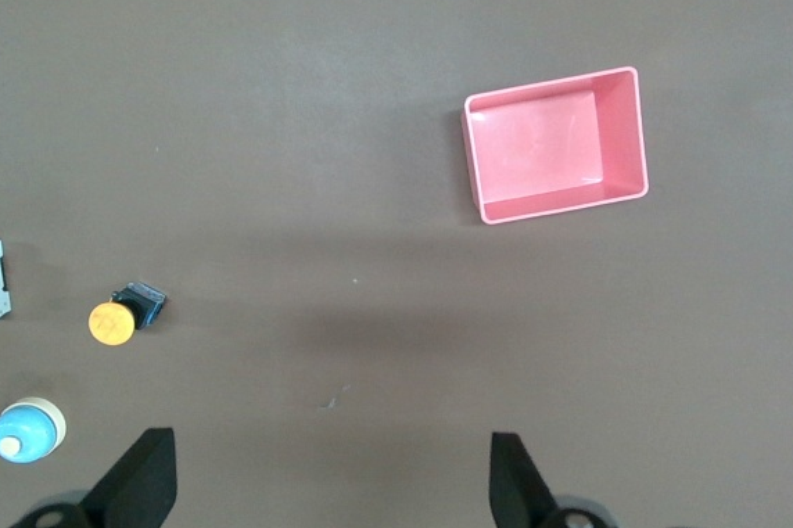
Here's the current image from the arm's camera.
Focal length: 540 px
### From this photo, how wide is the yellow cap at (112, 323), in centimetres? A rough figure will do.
4 centimetres wide.

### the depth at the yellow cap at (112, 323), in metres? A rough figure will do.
Roughly 0.46 metres.

